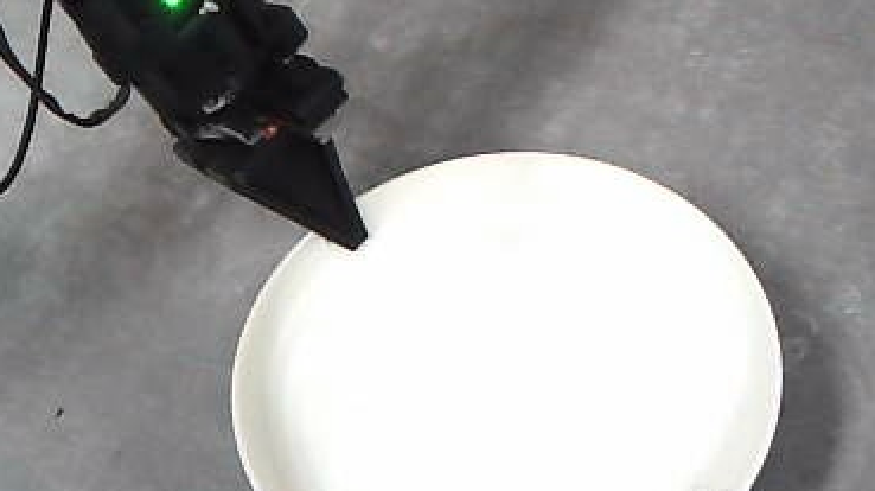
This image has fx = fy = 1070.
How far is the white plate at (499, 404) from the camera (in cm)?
41.8
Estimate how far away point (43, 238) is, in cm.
57.8
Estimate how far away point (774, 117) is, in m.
0.489
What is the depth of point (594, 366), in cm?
43.8
